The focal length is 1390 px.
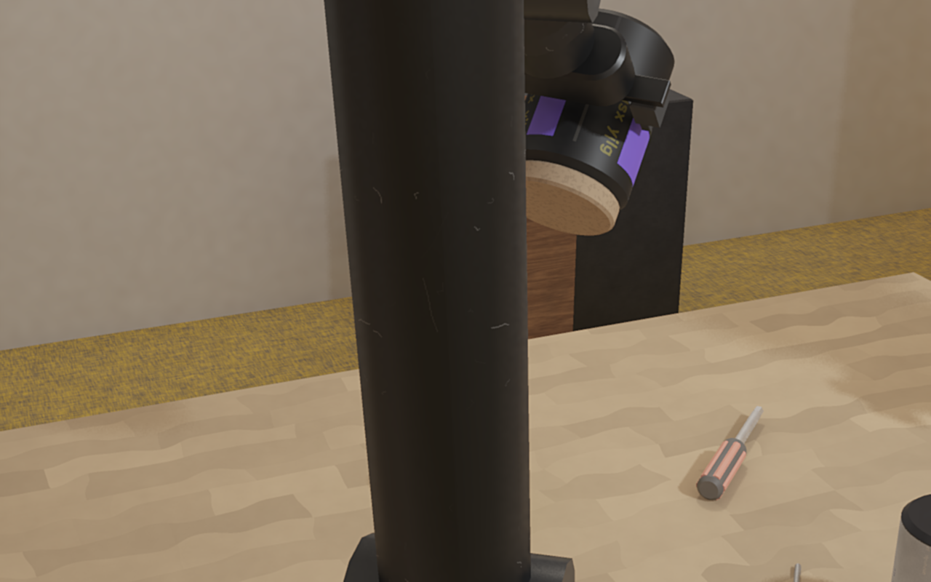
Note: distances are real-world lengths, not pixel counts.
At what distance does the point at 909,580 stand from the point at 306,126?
9.475 feet

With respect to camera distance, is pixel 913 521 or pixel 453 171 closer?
pixel 453 171

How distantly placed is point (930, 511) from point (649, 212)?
95.86 inches

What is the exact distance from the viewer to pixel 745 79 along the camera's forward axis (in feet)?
13.520

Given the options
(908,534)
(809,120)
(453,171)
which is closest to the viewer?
(453,171)

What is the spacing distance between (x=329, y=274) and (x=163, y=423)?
2570 millimetres

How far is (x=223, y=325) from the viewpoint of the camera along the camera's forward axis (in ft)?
12.061

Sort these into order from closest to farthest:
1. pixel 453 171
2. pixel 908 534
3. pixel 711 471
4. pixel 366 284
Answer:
pixel 453 171, pixel 366 284, pixel 908 534, pixel 711 471

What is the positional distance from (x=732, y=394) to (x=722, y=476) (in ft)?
0.634

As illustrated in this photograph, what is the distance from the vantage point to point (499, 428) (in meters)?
0.555

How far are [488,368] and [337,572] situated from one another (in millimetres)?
541

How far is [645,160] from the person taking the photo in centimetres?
326.1

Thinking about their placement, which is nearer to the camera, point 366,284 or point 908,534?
point 366,284

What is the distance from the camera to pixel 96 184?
3.469 meters

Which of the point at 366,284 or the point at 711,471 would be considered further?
the point at 711,471

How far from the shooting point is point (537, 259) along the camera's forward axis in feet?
9.232

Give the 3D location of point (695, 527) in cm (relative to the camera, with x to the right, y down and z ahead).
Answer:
(18.1, 18.6, 109.4)

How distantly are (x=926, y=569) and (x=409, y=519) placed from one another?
45.1cm

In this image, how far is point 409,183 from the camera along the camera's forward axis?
48.6 cm

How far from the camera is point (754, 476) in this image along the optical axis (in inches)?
45.97

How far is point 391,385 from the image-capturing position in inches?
21.28

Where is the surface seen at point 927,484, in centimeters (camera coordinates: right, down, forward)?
(38.5, 16.1, 115.8)

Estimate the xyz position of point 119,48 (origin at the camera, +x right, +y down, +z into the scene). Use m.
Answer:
(-0.839, -0.589, 3.372)
